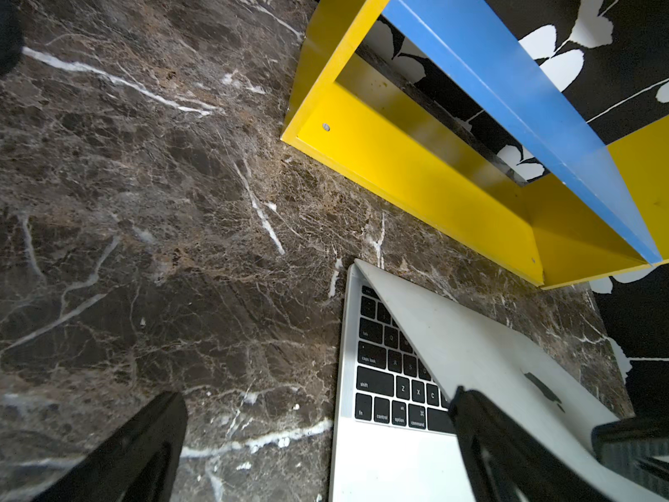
Find the distance between the spot at pixel x=178, y=480 and the camera.
0.150 m
Need depth of the spot at pixel x=285, y=303 from the camera.
0.220 m
Now find how far the spot at pixel x=285, y=303 is from the spot at pixel x=178, y=480.
0.114 m
How much farther than the spot at pixel x=387, y=465 is the spot at pixel x=204, y=30 from the camera?
0.044 m
Distance from camera to the spot at pixel x=86, y=409: does it exceed 0.07 m? (Y/N)
Y
